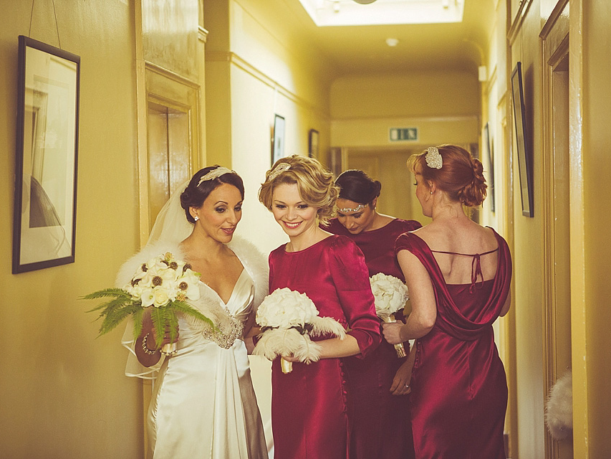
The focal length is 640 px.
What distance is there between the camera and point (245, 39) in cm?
559

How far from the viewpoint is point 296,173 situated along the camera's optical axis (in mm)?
2629

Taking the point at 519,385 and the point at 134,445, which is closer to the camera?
the point at 134,445

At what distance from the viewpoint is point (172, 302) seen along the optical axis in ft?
7.89

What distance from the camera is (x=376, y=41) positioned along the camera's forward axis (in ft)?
28.3

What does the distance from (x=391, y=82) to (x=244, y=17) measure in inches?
234

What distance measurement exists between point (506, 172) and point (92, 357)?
3399 mm

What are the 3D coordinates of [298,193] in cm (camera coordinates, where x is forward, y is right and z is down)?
(265, -3, -15)

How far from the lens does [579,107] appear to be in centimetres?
190

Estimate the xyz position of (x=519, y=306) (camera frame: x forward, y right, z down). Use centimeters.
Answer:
(443, 147, 53)

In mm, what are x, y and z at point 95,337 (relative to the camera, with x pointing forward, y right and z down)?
(3080, -1016, 522)

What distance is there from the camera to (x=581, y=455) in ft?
6.26

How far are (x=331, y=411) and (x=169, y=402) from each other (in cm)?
71

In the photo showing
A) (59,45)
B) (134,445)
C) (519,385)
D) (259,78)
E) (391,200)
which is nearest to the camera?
(59,45)

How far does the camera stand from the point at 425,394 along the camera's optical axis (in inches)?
113

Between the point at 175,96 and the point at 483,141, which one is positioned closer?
the point at 175,96

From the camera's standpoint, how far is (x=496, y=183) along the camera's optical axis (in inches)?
268

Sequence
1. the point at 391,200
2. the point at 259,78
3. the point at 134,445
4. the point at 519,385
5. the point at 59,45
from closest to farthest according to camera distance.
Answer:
the point at 59,45, the point at 134,445, the point at 519,385, the point at 259,78, the point at 391,200

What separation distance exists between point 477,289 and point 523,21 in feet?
6.44

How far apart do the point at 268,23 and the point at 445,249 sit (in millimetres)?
4337

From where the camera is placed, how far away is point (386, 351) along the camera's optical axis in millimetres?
3278

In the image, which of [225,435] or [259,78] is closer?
[225,435]

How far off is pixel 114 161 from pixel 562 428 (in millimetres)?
2484
